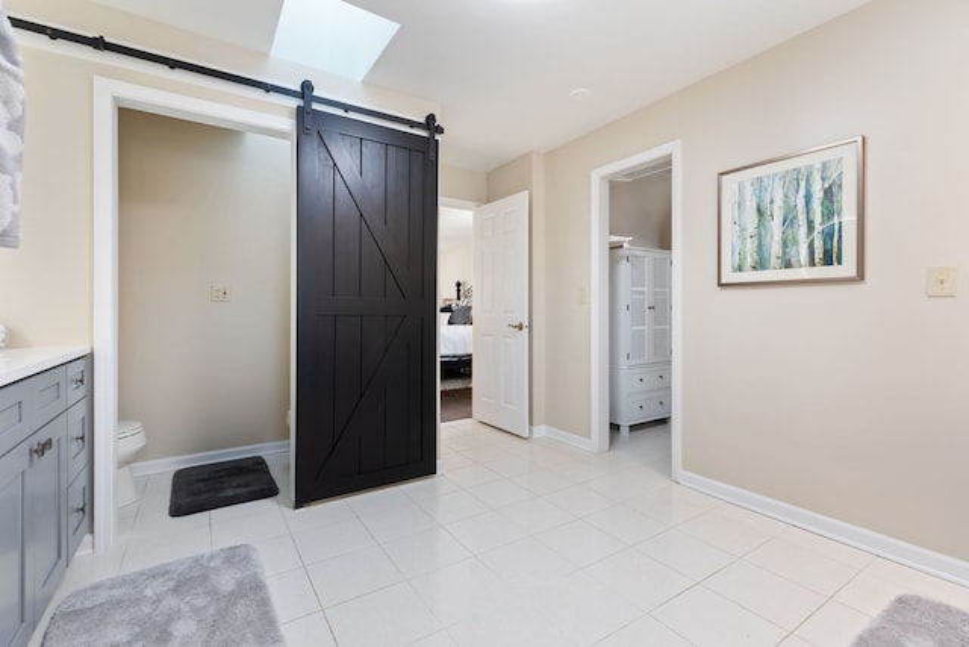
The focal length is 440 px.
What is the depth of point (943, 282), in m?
1.839
